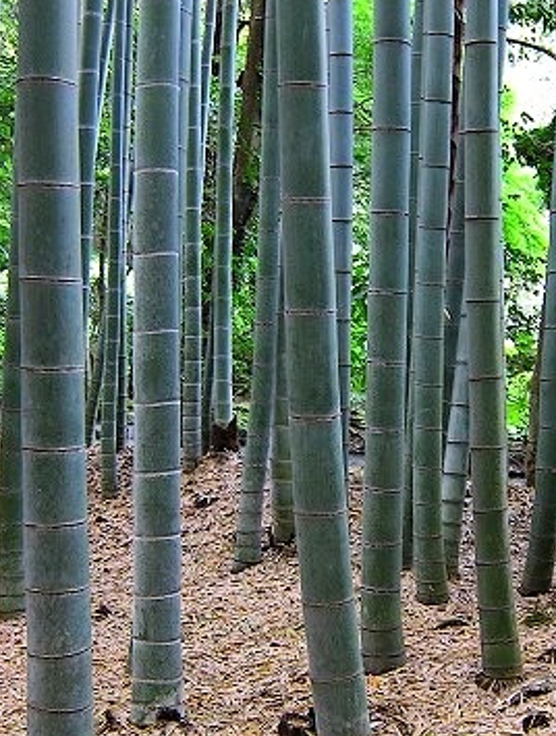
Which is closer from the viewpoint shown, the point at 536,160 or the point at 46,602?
the point at 46,602

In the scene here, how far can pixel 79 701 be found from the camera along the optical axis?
246cm

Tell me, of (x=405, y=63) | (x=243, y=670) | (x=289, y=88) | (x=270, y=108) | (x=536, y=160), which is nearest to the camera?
(x=289, y=88)

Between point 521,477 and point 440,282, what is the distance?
130 inches

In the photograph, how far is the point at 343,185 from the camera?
11.5 feet

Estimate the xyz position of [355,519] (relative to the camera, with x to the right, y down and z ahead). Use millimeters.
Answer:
(353, 685, 5295)

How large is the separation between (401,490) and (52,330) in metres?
1.16

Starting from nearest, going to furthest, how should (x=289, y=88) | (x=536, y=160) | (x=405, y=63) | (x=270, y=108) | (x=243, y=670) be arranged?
(x=289, y=88) < (x=405, y=63) < (x=243, y=670) < (x=270, y=108) < (x=536, y=160)

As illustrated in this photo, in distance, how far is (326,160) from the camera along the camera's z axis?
2.10m

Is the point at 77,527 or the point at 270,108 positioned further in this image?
the point at 270,108

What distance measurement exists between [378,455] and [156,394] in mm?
603

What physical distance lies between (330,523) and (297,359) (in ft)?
0.98

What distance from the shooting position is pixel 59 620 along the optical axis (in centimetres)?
244

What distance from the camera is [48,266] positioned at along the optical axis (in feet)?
7.67

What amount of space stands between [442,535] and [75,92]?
2.31m

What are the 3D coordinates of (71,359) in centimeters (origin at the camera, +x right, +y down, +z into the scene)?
(-42, -2, 240)

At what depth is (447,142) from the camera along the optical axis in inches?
137

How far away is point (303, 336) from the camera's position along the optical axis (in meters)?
2.10

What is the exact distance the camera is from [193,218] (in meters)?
5.97

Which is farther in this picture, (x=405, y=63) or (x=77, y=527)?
(x=405, y=63)

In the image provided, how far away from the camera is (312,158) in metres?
2.08

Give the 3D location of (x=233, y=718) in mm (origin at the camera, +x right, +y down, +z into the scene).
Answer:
(-119, 945, 3166)

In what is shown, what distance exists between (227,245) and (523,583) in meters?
3.09
